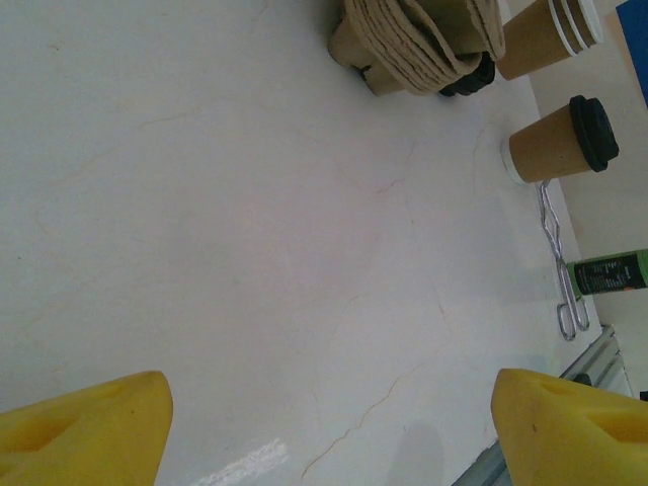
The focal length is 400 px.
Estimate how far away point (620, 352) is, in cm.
64.9
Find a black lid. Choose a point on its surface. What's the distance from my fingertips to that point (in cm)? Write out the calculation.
Where the fingertips would meet: at (331, 390), depth ~ 9.4 cm
Black lid: at (590, 120), depth ~ 41.3 cm
Forward = object depth - fingertip depth = 41.3 - 9.4 = 31.9 cm
Right of the fingertips ~ 27.7 cm
Down from the fingertips ~ -16.2 cm
Straight-line distance = sqrt(forward**2 + right**2 + down**2) = sqrt(31.9**2 + 27.7**2 + (-16.2)**2) = 45.2 cm
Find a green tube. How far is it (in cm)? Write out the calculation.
Pixel: (618, 272)
Opposite edges: (607, 255), (612, 291)
Span in pixels = sqrt((612 - 607)**2 + (291 - 255)**2) = 36 px
Physical span ~ 4.6 cm
Distance = focal length * physical span / span in pixels = 400 * 4.6 / 36 = 51.1 cm
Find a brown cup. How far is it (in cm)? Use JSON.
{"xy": [534, 45], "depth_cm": 47.8}
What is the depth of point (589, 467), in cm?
6.1
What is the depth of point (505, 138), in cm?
51.0
